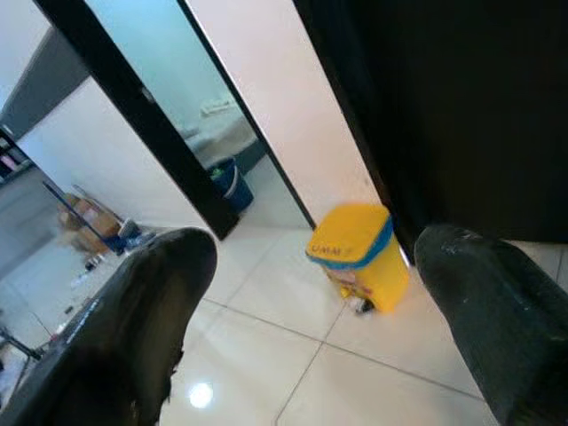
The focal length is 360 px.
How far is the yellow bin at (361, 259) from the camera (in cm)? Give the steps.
Physical size ≈ 19.6 cm
Opposite edges: (338, 281), (393, 231)
Size in the image = √((393 - 338)² + (281 - 231)²) = 74 px
Depth = focal length · physical size / size in the image = 360 · 19.6 / 74 = 95.4 cm
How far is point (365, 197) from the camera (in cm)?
96.1
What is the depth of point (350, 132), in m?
0.857
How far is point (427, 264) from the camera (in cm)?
9.9
